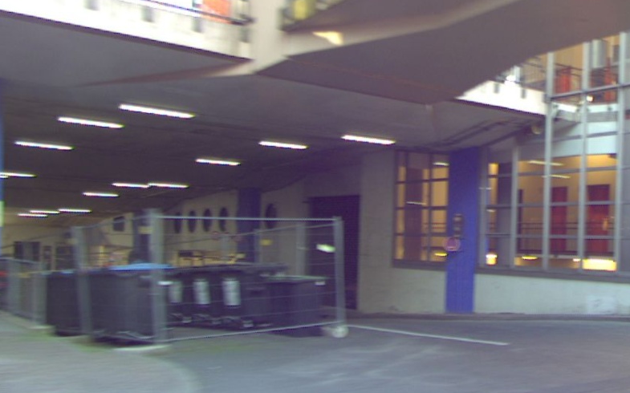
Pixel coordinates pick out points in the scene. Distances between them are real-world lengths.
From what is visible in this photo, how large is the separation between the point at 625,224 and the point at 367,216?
9375 mm

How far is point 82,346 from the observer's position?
11933 millimetres

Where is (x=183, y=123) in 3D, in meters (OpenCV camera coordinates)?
(-3.43, -1.84, 22.30)

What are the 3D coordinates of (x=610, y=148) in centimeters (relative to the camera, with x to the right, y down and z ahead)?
(762, -121, 1985)

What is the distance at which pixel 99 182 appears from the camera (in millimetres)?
36397

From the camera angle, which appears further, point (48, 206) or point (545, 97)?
point (48, 206)

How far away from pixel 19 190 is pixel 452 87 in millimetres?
28152

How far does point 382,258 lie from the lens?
84.1 feet

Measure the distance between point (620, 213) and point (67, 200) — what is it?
98.0 ft

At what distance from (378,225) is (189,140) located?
6361 mm

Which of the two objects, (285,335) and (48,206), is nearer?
(285,335)

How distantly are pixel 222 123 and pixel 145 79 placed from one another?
197 inches

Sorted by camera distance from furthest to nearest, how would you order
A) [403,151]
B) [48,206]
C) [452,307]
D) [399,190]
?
1. [48,206]
2. [399,190]
3. [403,151]
4. [452,307]

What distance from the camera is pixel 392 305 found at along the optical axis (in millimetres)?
25031

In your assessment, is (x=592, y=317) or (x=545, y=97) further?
(x=545, y=97)

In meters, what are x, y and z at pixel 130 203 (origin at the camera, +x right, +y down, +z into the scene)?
(-9.38, 0.41, 43.25)

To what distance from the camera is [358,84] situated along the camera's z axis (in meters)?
16.3

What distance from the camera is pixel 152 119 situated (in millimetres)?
21707

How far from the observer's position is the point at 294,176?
32.7m

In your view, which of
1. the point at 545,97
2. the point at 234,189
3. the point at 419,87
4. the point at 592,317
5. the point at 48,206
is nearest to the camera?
the point at 419,87

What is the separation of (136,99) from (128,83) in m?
1.07

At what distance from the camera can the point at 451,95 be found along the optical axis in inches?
668

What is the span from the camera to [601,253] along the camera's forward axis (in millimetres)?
22322
